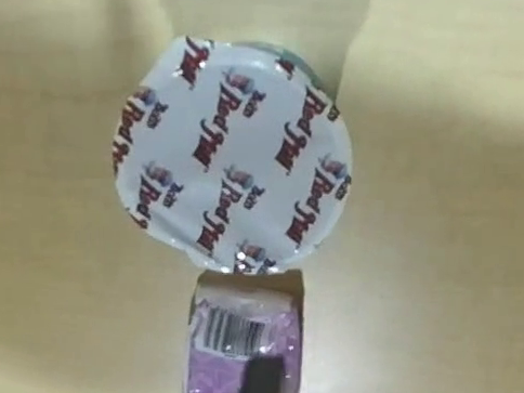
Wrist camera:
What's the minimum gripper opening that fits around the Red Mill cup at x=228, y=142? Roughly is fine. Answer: 9 cm
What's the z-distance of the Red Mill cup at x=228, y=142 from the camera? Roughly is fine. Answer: 32 cm
